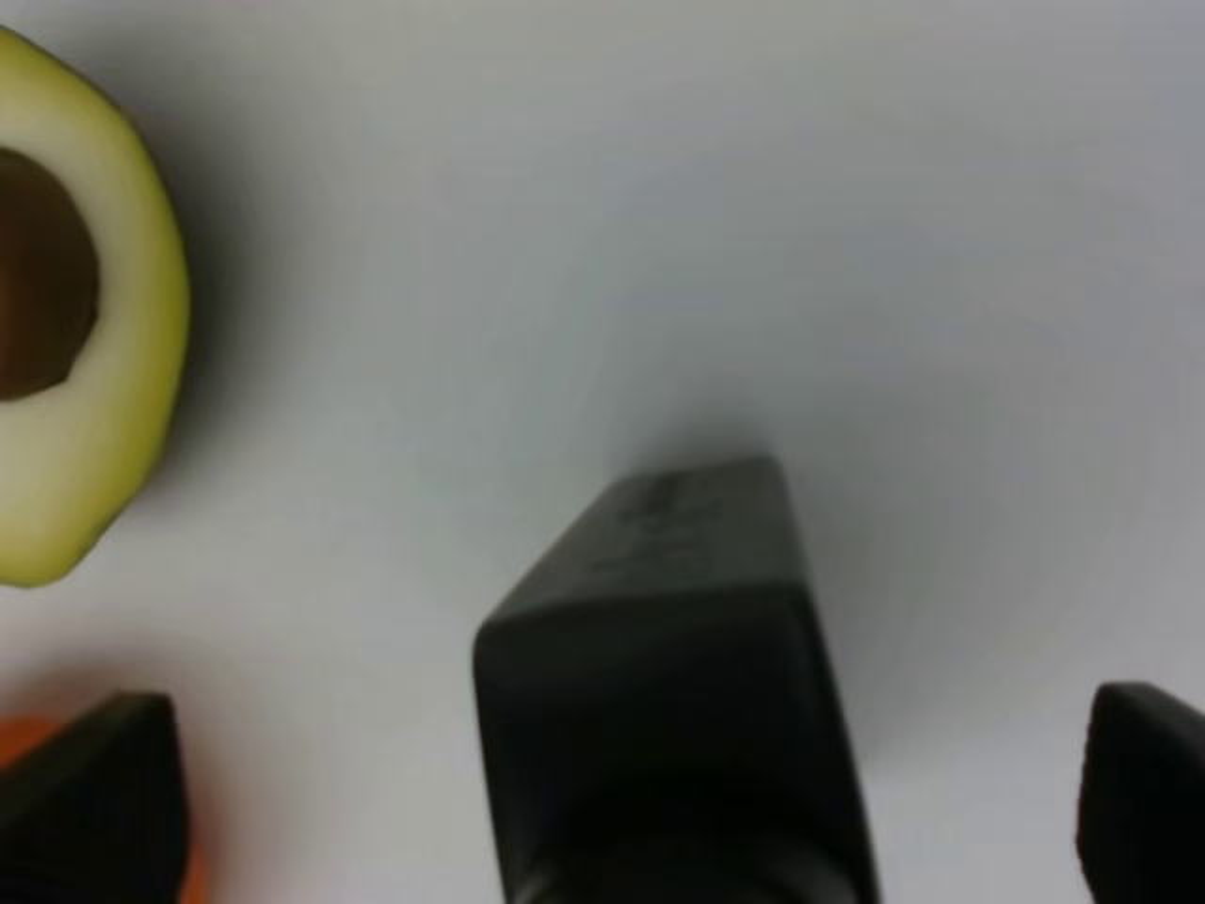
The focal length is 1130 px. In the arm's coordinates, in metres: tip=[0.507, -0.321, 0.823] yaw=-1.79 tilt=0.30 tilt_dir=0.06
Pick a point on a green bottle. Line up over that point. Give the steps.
Green bottle: pixel (661, 678)
Spot straight below the gripper: (645, 753)
Offset right in the image ~ 0.002 m
Offset up in the image ~ 0.013 m
Image right, in the arm's axes = (cos(yaw), sin(yaw)) = (cos(-1.79), sin(-1.79)) = (-0.217, -0.976)
Image up, in the arm's axes = (-sin(yaw), cos(yaw)) = (0.976, -0.217)
Move = offset right * image right + offset up * image up = 0.002 * (-0.217, -0.976) + 0.013 * (0.976, -0.217) = (0.012, -0.005) m
New position = tip + move = (0.507, -0.321) + (0.012, -0.005) = (0.519, -0.326) m
Length of the move = sqrt(0.012**2 + (-0.005)**2) = 0.013 m
Lined up before the move (within 0.02 m)? 0.013 < 0.02, so yes
